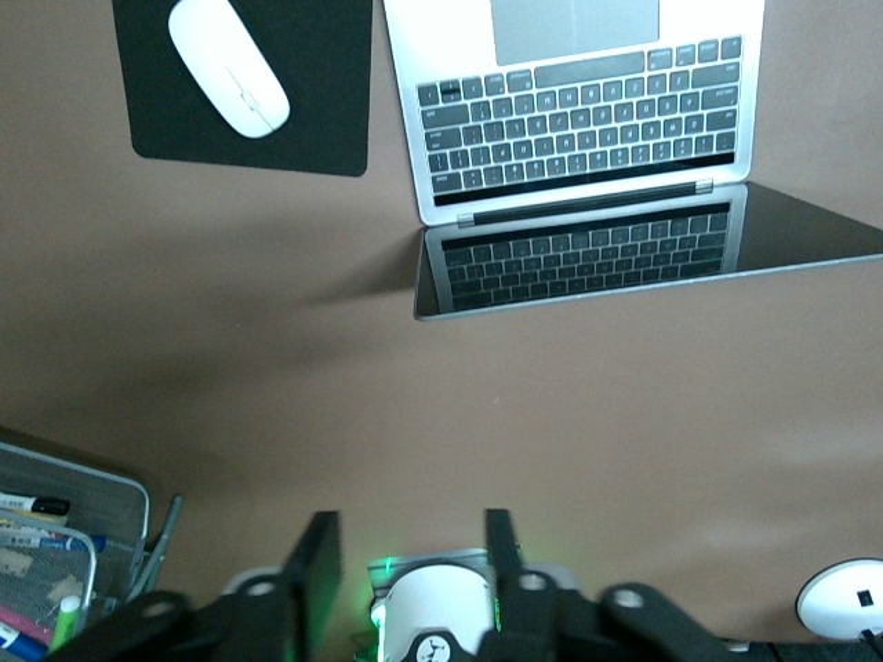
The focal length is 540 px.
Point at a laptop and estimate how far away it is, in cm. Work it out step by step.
Location: (569, 120)
Edge pixels: (410, 157), (751, 157)
Size in the image = 751 - 410 = 341 px
Physical size ≈ 30.6 cm
Depth = focal length * physical size / size in the image = 540 * 30.6 / 341 = 48.5 cm
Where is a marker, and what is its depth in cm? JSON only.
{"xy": [35, 504], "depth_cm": 56.0}
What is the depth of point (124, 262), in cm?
51.0
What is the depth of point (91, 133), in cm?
46.3
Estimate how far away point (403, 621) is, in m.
0.636
